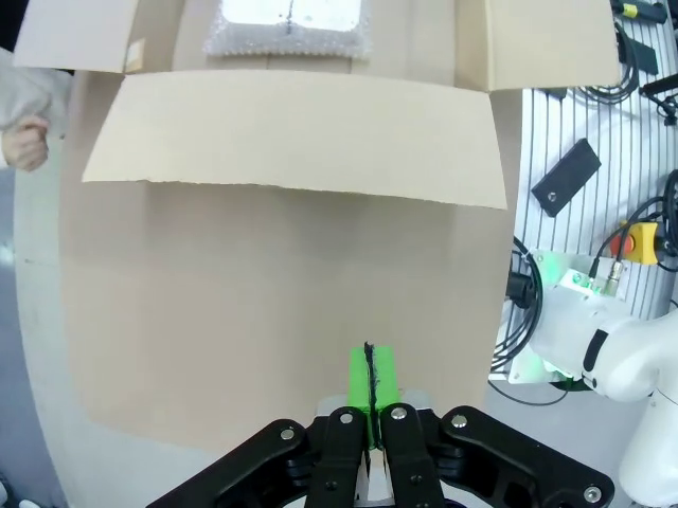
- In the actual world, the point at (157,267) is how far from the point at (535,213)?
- ~0.574 metres
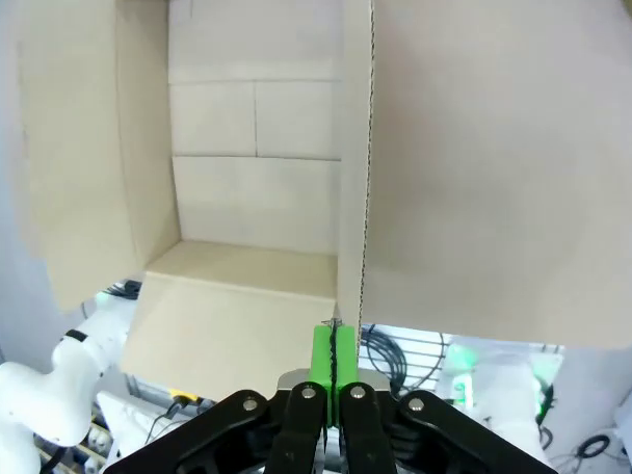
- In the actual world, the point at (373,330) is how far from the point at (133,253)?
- ~0.442 metres
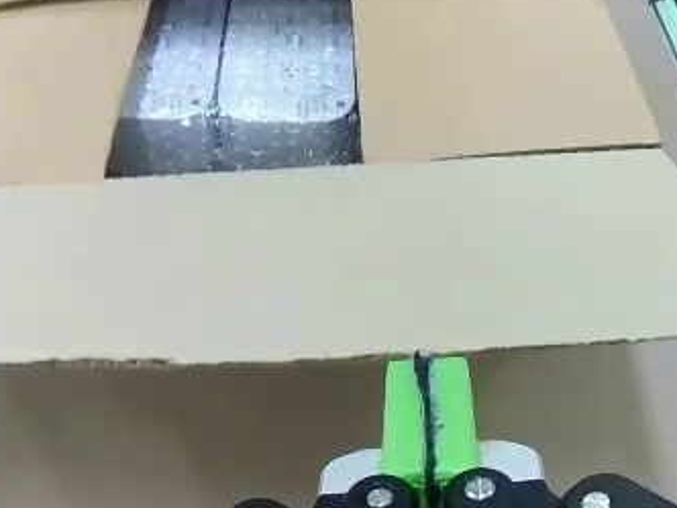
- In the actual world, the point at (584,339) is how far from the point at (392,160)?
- ~0.132 metres
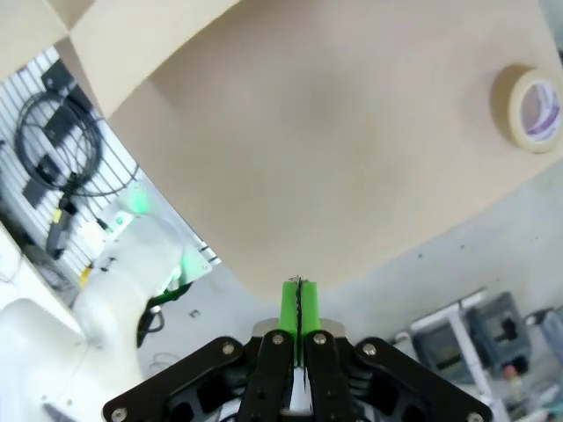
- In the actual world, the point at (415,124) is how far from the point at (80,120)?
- ~0.564 metres
